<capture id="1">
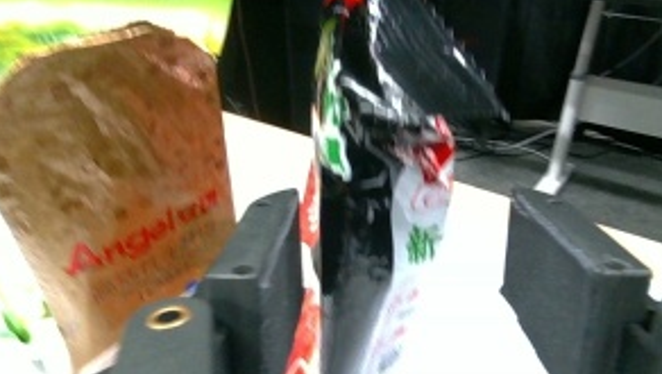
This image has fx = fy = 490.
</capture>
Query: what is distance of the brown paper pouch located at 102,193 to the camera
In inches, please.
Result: The distance from the camera to the brown paper pouch located at 102,193 comes out to 7.1 in.
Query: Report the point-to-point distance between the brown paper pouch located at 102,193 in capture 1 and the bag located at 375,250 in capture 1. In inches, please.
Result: Taking depth into account, the brown paper pouch located at 102,193 in capture 1 and the bag located at 375,250 in capture 1 are 5.0 in apart.
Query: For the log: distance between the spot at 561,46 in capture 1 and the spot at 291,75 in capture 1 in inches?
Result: From the spot at 561,46 in capture 1 to the spot at 291,75 in capture 1 it is 40.4 in.
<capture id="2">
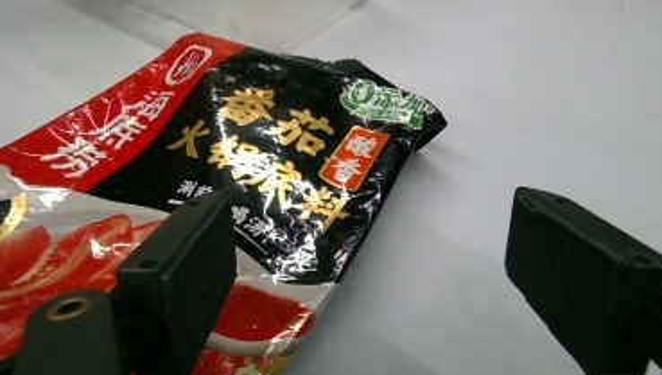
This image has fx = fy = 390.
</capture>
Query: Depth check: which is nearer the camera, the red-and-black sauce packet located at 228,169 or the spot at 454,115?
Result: In this photo, of the red-and-black sauce packet located at 228,169 and the spot at 454,115, the one closer to the camera is the red-and-black sauce packet located at 228,169.
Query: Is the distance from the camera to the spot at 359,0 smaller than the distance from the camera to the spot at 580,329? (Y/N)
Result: N
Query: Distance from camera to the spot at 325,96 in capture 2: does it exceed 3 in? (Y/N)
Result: Y
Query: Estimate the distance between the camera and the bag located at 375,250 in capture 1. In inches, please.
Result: From the lens, the bag located at 375,250 in capture 1 is about 3.5 in away.
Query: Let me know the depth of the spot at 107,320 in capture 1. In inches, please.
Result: The z-distance from the camera to the spot at 107,320 in capture 1 is 7.8 in.
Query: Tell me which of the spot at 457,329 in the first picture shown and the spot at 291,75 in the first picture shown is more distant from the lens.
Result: Of the spot at 457,329 in the first picture shown and the spot at 291,75 in the first picture shown, the one sitting further away is the spot at 291,75 in the first picture shown.
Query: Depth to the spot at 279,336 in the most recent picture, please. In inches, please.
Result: The camera sees the spot at 279,336 in the most recent picture at a depth of 4.2 in.
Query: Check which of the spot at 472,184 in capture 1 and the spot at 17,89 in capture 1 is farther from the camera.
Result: Of the spot at 472,184 in capture 1 and the spot at 17,89 in capture 1, the more distant from the viewpoint is the spot at 472,184 in capture 1.
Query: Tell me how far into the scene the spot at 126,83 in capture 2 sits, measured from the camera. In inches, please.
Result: The range from the camera to the spot at 126,83 in capture 2 is 7.3 in.
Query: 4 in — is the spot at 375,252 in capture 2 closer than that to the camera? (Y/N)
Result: N
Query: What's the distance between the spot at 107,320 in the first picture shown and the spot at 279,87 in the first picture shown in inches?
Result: The vector from the spot at 107,320 in the first picture shown to the spot at 279,87 in the first picture shown has a length of 62.7 in.
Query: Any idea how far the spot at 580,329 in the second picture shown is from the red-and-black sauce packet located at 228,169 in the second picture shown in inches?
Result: Measured in 3D, the distance from the spot at 580,329 in the second picture shown to the red-and-black sauce packet located at 228,169 in the second picture shown is 4.5 in.
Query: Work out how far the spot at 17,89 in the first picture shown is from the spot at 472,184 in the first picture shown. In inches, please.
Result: Between the spot at 17,89 in the first picture shown and the spot at 472,184 in the first picture shown, the distance is 63.2 in.
